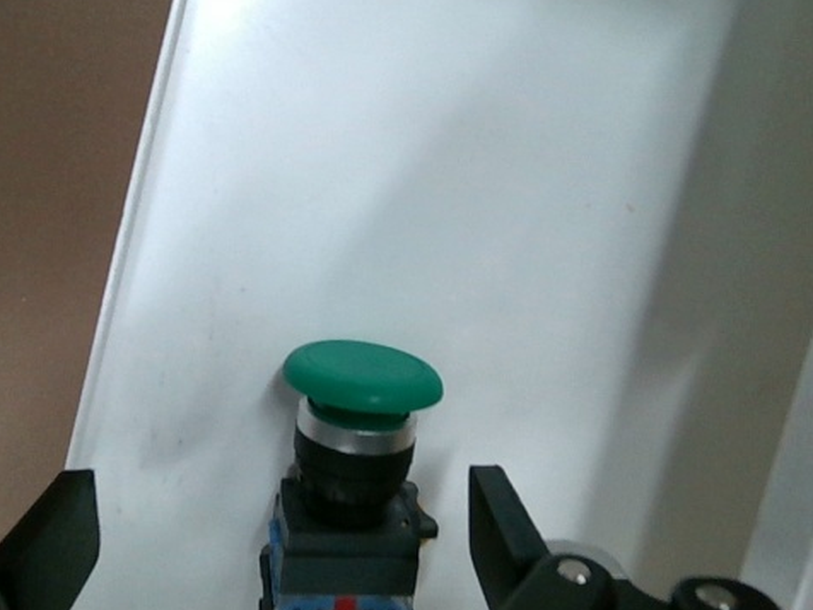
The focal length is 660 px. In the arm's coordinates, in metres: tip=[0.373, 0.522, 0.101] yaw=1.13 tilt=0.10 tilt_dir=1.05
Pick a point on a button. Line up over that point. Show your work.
Button: pixel (354, 503)
Going straight down, the gripper lands at: (281, 479)
Offset right in the picture ≈ 0.017 m
Offset up in the picture ≈ 0.000 m
Picture right, in the arm's axes = (cos(yaw), sin(yaw)) = (cos(1.13), sin(1.13)) = (0.427, 0.904)
Picture up, in the arm's axes = (-sin(yaw), cos(yaw)) = (-0.904, 0.427)
Move = offset right × picture right + offset up × picture up = 0.017 × (0.427, 0.904) + 0.000 × (-0.904, 0.427) = (0.007, 0.015) m
Goal = tip + move = (0.373, 0.522) + (0.007, 0.015) = (0.380, 0.537) m
Length of the move = √(0.007² + 0.015²) = 0.017 m
Lined up before moving (within 0.02 m)? 0.017 < 0.02, so yes
